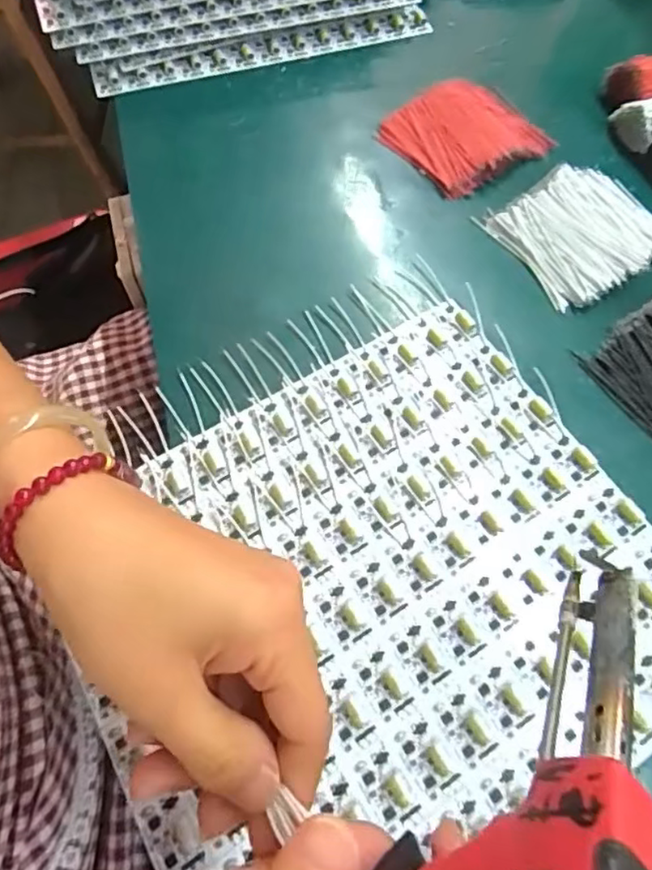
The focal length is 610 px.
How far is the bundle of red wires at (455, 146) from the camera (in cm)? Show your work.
Edges: (377, 130), (553, 147)
Physical size ~ 13.4 cm
Size in the image = sqrt((553 - 377)**2 + (147 - 130)**2) = 177 px
Depth = focal length * physical size / size in the image = 610 * 13.4 / 177 = 46.2 cm
